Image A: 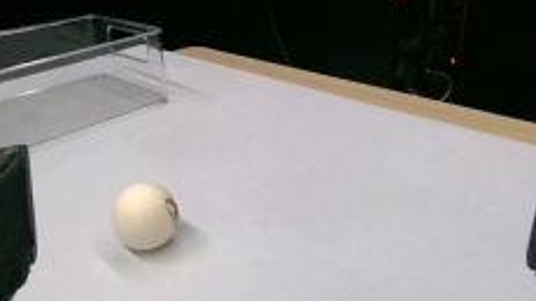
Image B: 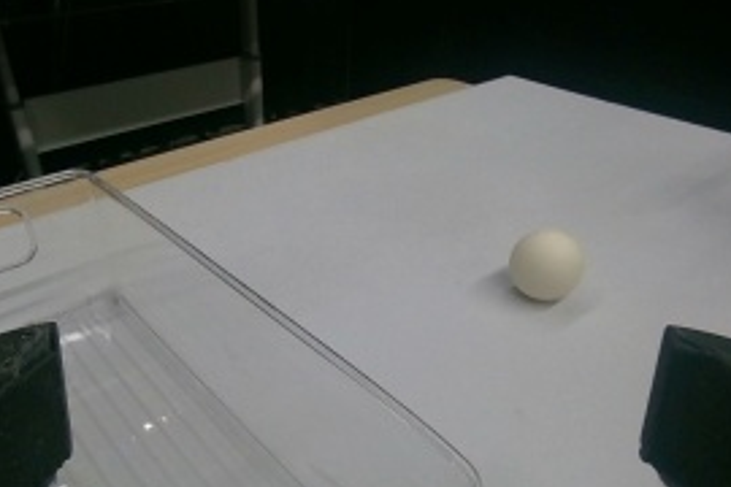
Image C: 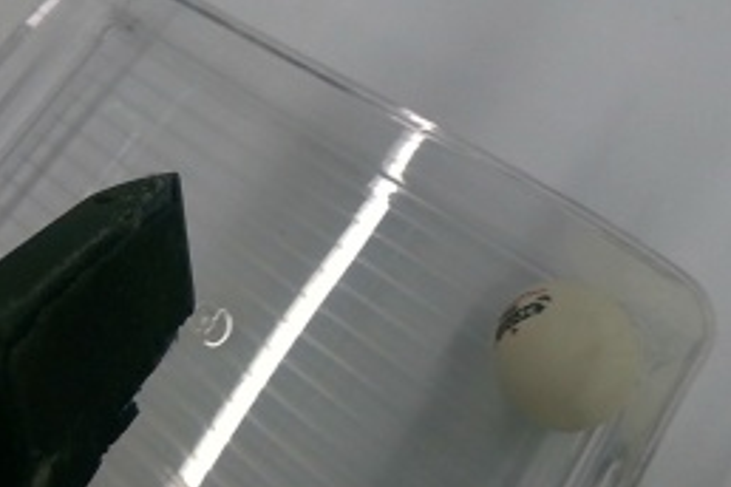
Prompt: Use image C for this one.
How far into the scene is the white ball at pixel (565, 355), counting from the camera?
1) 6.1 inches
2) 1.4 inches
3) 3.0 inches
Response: 1

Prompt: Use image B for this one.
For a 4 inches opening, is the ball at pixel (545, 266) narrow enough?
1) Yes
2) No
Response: 1

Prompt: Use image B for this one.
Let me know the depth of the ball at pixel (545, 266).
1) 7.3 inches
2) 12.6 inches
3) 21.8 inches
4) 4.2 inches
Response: 2

